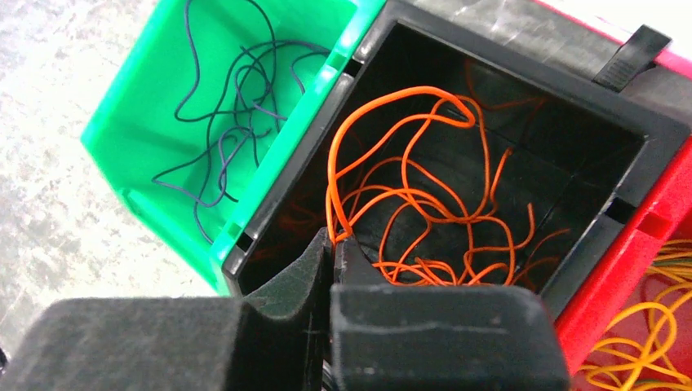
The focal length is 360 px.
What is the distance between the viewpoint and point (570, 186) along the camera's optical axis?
180mm

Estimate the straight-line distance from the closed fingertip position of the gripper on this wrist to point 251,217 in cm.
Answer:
4.1

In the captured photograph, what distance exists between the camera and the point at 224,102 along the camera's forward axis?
251 mm

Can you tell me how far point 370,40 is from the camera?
5.87 inches

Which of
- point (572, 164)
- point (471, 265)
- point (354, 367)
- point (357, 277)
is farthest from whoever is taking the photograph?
point (471, 265)

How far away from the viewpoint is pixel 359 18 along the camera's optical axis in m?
0.15

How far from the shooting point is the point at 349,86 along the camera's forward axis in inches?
5.90

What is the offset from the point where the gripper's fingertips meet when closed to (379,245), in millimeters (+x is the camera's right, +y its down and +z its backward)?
(22, 12, -64)

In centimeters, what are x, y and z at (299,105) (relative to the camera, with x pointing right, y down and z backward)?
(-2.3, -3.9, -15.8)

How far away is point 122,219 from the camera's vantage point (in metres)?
0.29

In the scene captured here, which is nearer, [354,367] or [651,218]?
[354,367]

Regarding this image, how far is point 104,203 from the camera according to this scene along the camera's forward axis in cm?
29.7

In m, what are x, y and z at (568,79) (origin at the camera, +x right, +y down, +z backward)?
(0.076, -0.041, -0.124)

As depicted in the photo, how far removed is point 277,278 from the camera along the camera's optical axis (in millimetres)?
91

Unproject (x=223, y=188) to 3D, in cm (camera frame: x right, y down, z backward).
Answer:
(-9.0, -0.4, -24.8)

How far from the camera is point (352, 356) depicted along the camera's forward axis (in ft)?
0.10

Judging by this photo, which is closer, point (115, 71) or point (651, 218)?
point (651, 218)

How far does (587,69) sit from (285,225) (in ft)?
0.60

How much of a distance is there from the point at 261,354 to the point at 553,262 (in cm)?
12.1

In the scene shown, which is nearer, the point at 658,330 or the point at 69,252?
the point at 658,330

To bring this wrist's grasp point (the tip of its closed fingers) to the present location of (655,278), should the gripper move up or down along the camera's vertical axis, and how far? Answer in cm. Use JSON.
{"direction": "down", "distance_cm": 2.2}

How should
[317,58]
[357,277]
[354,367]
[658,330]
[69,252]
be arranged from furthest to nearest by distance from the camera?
[69,252]
[317,58]
[658,330]
[357,277]
[354,367]

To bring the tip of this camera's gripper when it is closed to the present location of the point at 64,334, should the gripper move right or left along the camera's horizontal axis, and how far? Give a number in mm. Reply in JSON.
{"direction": "left", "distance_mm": 20}

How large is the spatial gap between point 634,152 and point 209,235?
229 millimetres

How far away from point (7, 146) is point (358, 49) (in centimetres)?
39.7

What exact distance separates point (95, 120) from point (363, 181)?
155mm
